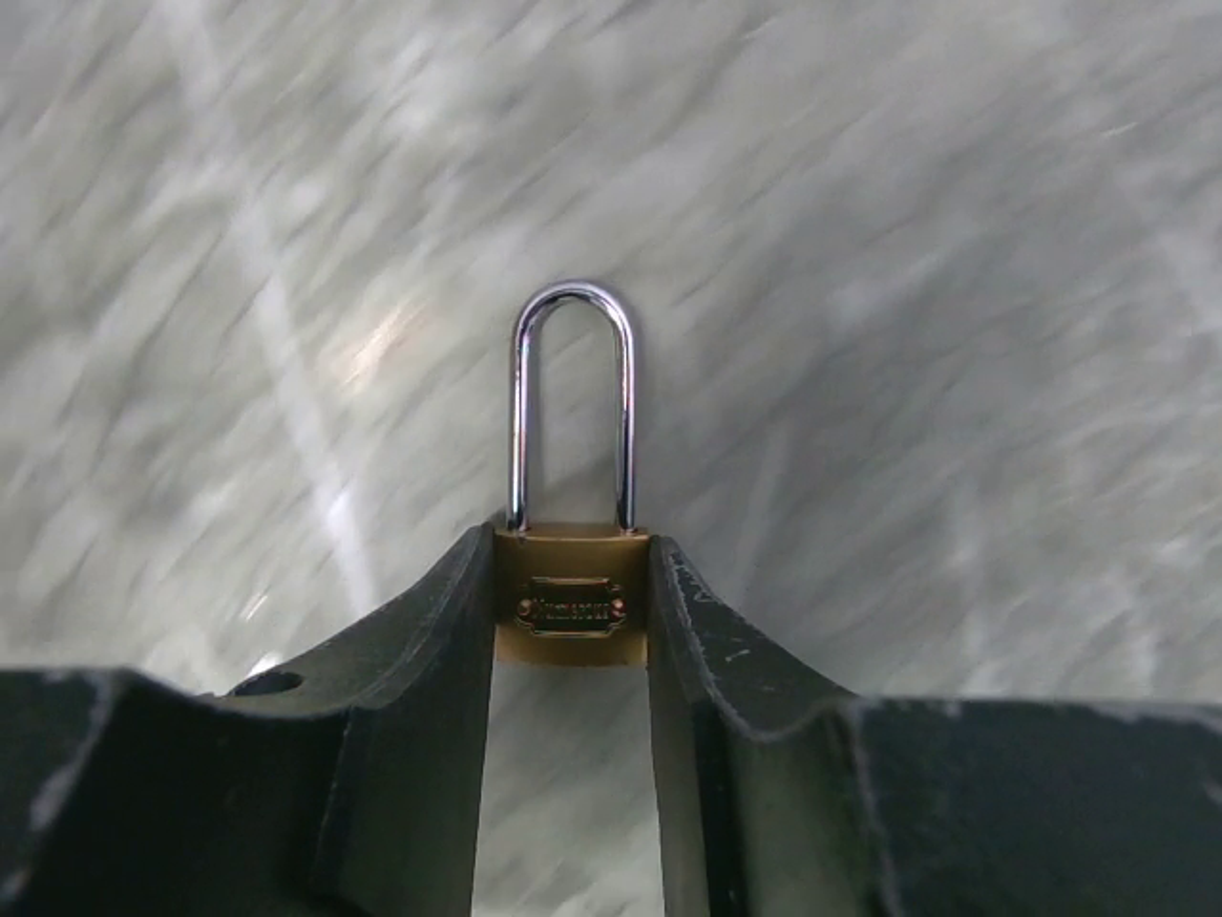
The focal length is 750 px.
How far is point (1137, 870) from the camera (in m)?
0.030
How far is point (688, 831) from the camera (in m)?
0.071
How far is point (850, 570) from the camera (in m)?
0.156
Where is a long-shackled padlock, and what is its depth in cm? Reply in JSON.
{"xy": [569, 577], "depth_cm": 14.6}
